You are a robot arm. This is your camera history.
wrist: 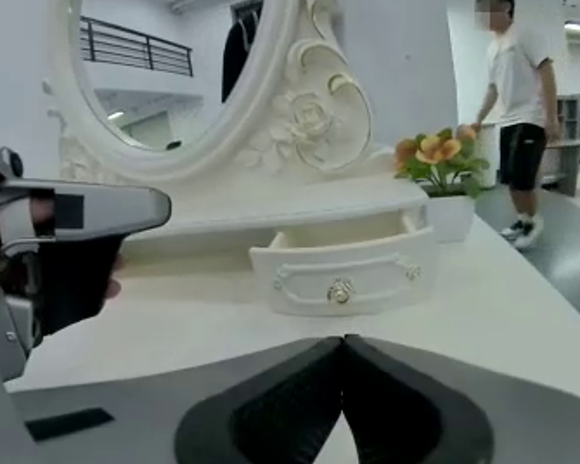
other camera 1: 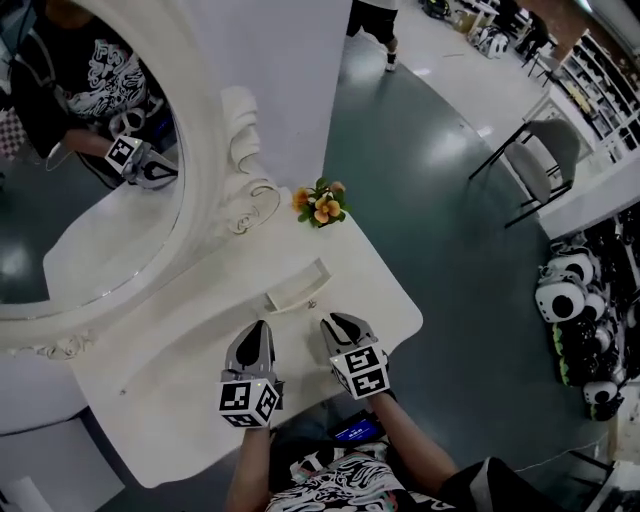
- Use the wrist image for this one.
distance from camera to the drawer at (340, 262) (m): 0.22
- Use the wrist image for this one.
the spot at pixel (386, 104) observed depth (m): 0.34
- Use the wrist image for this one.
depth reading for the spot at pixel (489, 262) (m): 0.24
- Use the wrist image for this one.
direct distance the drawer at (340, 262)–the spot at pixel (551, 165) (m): 3.70
